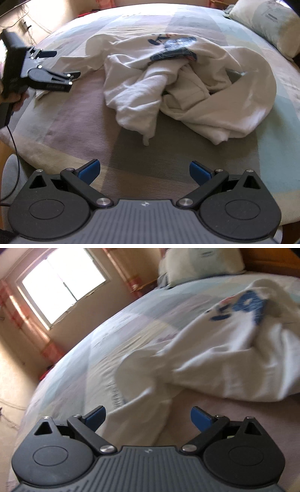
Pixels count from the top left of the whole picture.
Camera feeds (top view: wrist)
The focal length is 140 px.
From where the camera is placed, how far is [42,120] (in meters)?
0.277

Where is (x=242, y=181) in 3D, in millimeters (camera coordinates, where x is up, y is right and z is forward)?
(-32, 59, 66)

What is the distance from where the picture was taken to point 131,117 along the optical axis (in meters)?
0.174

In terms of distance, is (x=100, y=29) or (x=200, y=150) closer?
(x=200, y=150)

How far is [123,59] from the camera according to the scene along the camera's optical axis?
26.4cm

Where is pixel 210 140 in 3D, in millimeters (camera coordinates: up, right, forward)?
(-17, 98, 198)

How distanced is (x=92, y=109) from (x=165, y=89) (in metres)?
0.150

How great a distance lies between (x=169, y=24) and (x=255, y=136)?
1.907ft

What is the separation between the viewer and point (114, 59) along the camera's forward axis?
0.858 ft

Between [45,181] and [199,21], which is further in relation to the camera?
[199,21]

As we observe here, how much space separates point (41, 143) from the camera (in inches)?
9.62

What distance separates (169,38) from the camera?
24.6cm

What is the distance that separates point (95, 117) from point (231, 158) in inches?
9.89

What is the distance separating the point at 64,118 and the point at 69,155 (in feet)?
0.306

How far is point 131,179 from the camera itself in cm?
19.3

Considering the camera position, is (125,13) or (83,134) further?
(125,13)

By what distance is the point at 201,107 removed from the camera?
0.201 m

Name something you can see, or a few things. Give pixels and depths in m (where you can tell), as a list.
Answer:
- bed [79,131]: 0.245 m
- pillow [272,24]
- cable [15,146]
